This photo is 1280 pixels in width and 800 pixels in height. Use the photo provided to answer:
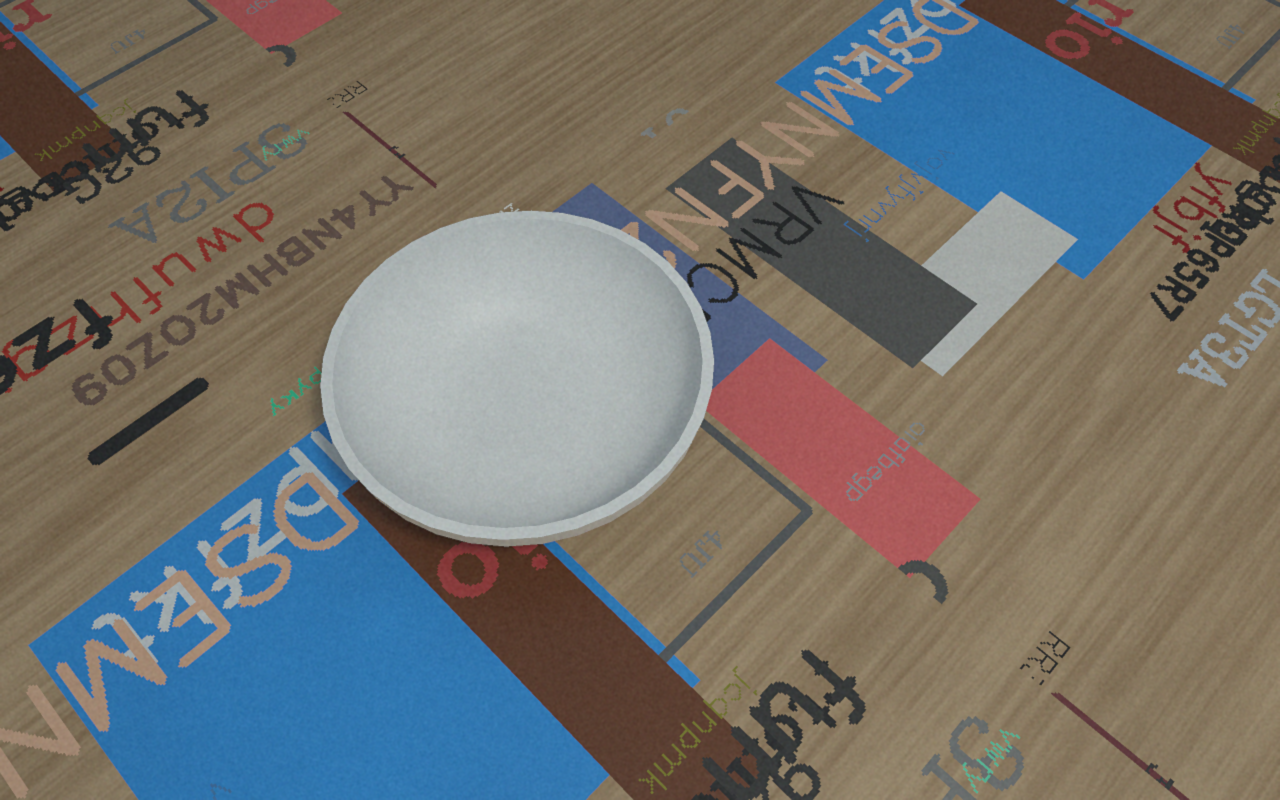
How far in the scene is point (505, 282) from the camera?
0.989ft

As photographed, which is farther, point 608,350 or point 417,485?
point 608,350

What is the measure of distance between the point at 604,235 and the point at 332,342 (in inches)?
3.18

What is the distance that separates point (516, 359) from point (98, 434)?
0.12m

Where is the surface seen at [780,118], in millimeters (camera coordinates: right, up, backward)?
(49, 99, -355)

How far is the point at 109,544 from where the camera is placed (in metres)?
0.27

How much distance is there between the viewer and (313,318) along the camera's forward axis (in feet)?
1.02

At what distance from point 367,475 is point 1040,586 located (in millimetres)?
175

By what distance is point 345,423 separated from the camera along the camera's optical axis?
262 mm

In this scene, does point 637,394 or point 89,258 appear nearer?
point 637,394

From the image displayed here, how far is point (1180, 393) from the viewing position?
0.30m

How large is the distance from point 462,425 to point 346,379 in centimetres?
3.5

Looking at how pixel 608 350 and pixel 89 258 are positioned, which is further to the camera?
pixel 89 258

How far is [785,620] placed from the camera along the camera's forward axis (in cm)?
26.1

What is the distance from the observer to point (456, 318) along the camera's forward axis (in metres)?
0.30

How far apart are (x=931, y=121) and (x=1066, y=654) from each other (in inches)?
7.47

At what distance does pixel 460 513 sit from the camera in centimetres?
26.4

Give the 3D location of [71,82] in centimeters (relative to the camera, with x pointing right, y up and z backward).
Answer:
(-20.5, 11.4, -36.5)

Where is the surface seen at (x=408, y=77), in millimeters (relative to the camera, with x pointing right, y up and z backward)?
(-84, 117, -366)

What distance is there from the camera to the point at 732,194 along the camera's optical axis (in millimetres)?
337

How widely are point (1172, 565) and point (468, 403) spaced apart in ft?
0.64

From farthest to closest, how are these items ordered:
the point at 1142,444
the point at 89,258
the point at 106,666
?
the point at 89,258, the point at 1142,444, the point at 106,666

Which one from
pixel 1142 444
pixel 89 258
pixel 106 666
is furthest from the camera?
pixel 89 258
